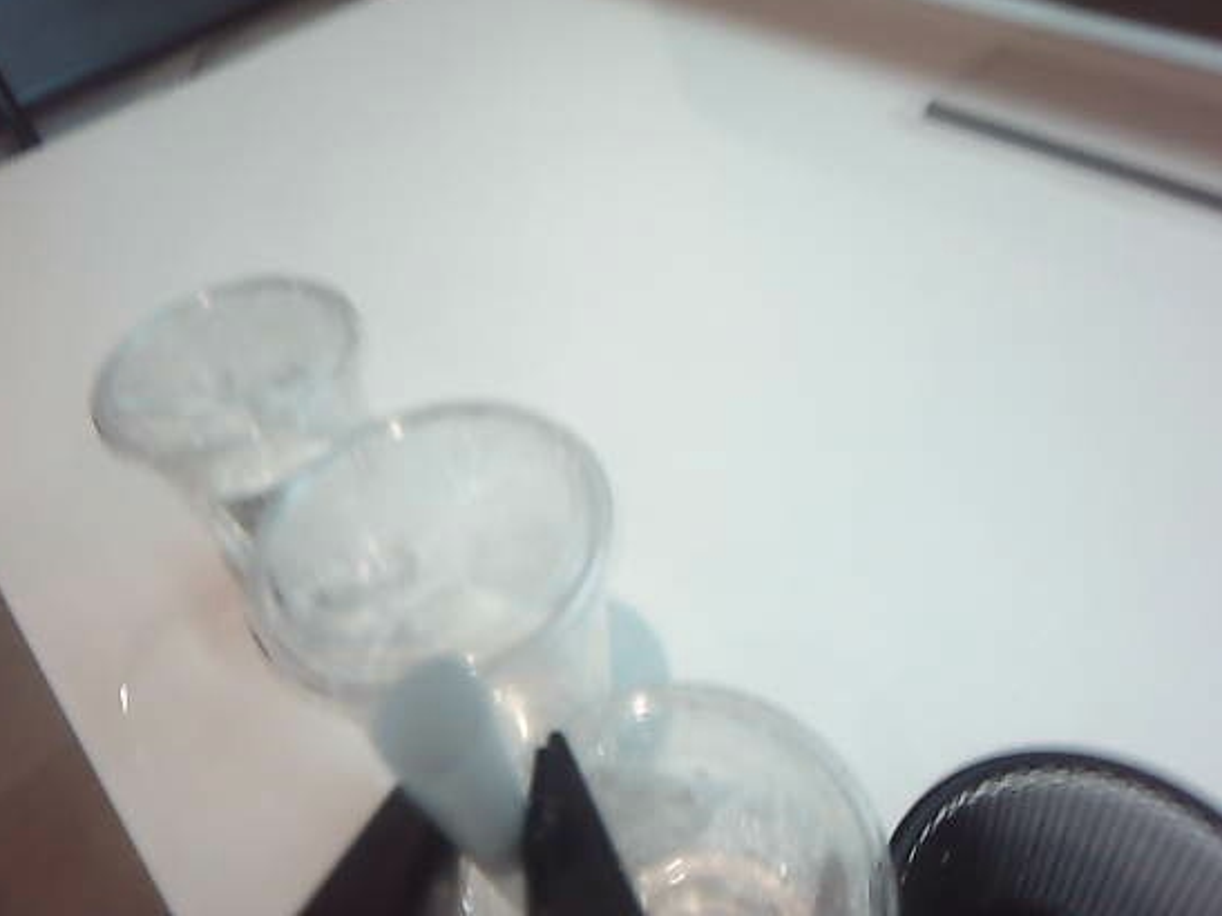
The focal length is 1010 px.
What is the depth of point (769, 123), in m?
0.664
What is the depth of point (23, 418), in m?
0.554
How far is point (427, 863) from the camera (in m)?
0.081
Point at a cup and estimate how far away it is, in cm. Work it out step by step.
Location: (228, 392)
Edges: (166, 475), (343, 298)
Span in the image = √((343 - 166)² + (475 - 298)²) = 250 px
Real span ≈ 8.7 cm
Depth = focal length · real span / span in the image = 1010 · 8.7 / 250 = 35.1 cm
